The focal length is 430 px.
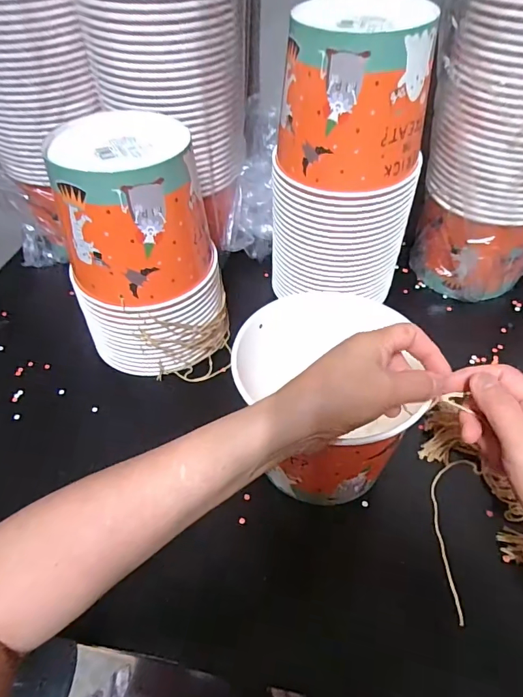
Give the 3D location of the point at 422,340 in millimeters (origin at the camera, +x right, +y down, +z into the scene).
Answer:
(115, -6, 306)

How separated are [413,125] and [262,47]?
262mm

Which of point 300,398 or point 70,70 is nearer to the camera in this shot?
point 300,398

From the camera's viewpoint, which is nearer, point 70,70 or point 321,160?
point 321,160

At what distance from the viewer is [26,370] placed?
51.1 centimetres

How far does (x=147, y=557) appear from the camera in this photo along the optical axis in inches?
10.44

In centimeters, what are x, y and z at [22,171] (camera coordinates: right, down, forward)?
(-30.8, -22.8, 54.2)

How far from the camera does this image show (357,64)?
362mm

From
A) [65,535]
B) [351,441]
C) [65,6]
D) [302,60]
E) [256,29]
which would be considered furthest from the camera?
[256,29]

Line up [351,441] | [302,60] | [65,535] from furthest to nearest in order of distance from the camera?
[302,60] → [351,441] → [65,535]

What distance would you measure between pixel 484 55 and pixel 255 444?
425 mm

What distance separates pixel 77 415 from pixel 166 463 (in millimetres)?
274

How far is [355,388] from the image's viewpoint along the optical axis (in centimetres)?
26.1

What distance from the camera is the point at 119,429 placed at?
48.4 cm

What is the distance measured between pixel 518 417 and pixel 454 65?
0.361m

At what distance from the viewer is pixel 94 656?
0.941m

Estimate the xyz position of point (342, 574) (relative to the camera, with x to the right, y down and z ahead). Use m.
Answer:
(0.088, 0.247, 0.465)

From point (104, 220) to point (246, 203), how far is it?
258 mm

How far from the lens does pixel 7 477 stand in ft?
1.474

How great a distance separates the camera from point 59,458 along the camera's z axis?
17.97 inches

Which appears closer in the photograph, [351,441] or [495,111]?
[351,441]

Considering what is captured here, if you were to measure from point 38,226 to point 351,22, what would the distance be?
0.478 metres

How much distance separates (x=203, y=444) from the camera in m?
0.251
